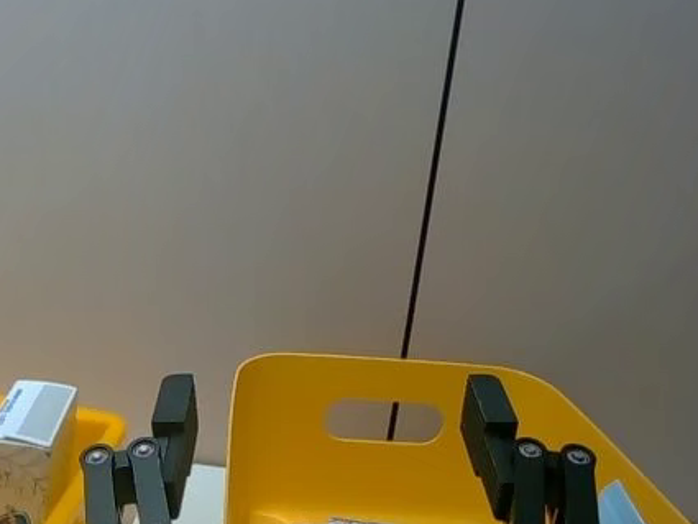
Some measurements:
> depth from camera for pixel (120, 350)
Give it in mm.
It's about 452 mm away.
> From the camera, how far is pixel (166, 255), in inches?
About 17.0 in.
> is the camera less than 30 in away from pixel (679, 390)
yep
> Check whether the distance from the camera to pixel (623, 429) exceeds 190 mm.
yep
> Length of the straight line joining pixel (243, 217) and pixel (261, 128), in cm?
Best guess: 6.0 cm.
